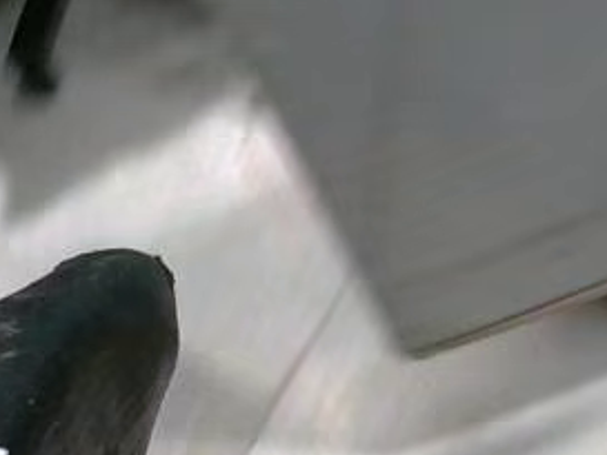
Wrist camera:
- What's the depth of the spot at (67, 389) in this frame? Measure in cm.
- 7.4 centimeters or so.
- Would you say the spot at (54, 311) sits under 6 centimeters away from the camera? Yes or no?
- No
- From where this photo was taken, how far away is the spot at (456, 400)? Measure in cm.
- Somewhere near 80.9 centimeters.
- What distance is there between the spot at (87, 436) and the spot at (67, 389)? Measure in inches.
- Looks like 0.2 inches.
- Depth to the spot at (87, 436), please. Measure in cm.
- It's roughly 7.7 centimeters from the lens.
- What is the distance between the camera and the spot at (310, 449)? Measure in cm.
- Depth: 83.2 centimeters.
